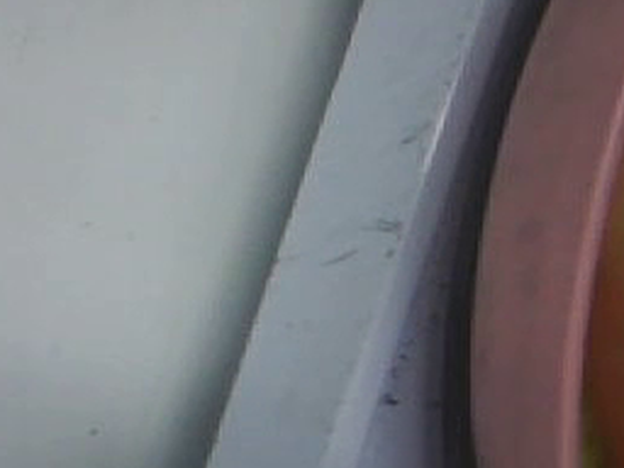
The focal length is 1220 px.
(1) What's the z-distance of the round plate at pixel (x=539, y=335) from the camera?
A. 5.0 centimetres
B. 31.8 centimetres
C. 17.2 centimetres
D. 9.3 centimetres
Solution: C
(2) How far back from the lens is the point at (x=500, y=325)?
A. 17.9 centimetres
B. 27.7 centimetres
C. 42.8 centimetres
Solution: A
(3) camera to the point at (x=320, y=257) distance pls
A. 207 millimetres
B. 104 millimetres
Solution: A
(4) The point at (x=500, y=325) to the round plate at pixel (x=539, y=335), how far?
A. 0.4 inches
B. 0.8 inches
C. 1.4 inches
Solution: A
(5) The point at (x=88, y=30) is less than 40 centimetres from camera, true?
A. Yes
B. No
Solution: A
